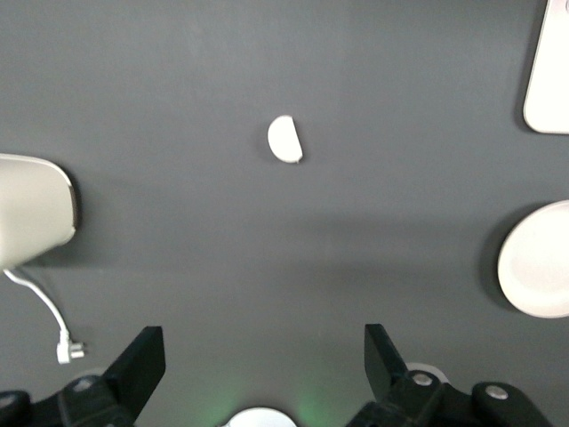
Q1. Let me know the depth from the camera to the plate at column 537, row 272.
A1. 56.5 cm

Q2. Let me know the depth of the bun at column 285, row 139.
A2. 49.5 cm

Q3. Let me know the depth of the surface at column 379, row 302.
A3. 58.7 cm

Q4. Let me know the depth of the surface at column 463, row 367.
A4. 62.1 cm

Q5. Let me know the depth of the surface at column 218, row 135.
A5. 51.5 cm

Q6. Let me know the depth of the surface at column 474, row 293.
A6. 58.1 cm

